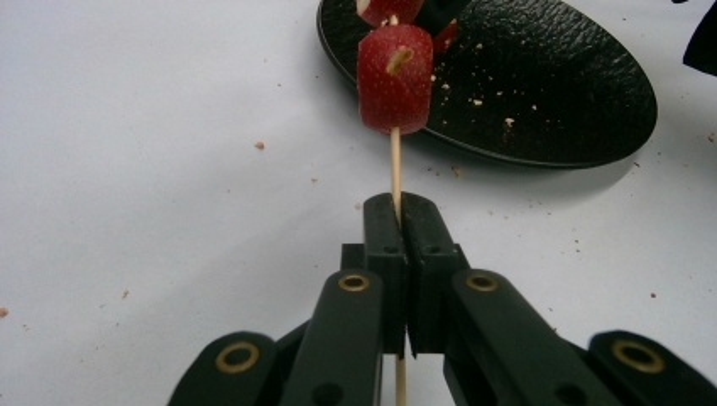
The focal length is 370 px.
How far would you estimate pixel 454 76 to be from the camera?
219 millimetres

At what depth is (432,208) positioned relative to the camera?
9.5cm

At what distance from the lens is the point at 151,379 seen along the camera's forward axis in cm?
11.3

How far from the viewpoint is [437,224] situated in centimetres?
8.8

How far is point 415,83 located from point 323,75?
0.433 ft

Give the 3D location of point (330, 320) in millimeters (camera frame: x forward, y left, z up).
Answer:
(61, 5, -19)

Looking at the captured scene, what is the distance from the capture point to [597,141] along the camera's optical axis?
189 mm

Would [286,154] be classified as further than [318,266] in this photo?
Yes

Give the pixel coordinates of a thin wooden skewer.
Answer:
(394,166)

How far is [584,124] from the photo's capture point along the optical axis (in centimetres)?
20.3

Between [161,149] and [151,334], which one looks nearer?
[151,334]

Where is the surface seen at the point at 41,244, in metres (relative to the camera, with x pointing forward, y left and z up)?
(0.132, 0.115, -0.015)

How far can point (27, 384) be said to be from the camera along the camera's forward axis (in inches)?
4.22

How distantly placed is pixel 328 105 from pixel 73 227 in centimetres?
12.7

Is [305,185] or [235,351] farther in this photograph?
[305,185]

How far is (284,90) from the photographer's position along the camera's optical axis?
0.660 feet

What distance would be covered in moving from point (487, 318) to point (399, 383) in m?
0.039
